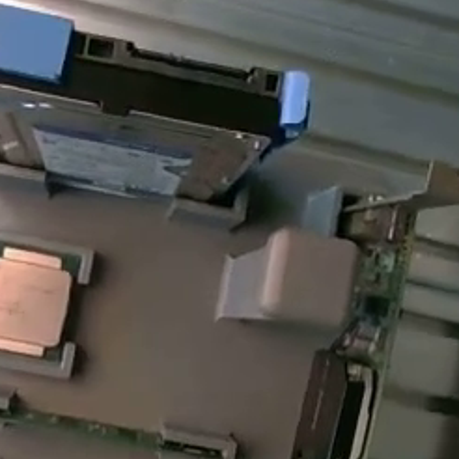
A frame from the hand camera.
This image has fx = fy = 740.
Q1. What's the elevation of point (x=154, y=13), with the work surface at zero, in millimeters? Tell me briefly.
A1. Its height is 0 mm.

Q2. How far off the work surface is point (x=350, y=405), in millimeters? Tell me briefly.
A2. It's 83 mm up.

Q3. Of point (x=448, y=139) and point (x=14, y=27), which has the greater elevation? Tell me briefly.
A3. It's point (x=14, y=27).

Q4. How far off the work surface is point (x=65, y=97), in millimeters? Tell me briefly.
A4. Its height is 158 mm.

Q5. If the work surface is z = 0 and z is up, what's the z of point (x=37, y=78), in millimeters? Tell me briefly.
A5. Its height is 161 mm.

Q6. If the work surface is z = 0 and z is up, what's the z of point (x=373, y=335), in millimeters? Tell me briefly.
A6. It's 76 mm up.

